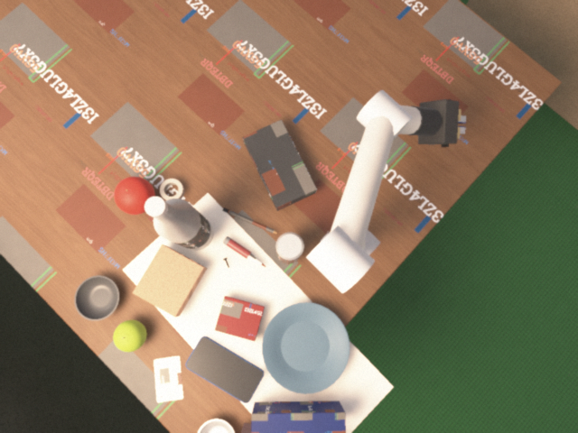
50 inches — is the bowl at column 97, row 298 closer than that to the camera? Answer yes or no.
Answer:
yes
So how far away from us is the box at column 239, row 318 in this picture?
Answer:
In this image, the depth of the box at column 239, row 318 is roughly 33.0 inches.
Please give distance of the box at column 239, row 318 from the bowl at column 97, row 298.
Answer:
The direct distance between the box at column 239, row 318 and the bowl at column 97, row 298 works out to 12.3 inches.
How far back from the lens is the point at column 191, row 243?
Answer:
The distance from the camera to the point at column 191, row 243 is 30.5 inches.
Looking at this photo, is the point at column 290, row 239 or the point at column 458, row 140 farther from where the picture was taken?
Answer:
Ranking the point at column 290, row 239 and the point at column 458, row 140 by depth, the farther comes out as the point at column 458, row 140.
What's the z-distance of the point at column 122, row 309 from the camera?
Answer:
The camera is separated from the point at column 122, row 309 by 34.1 inches.
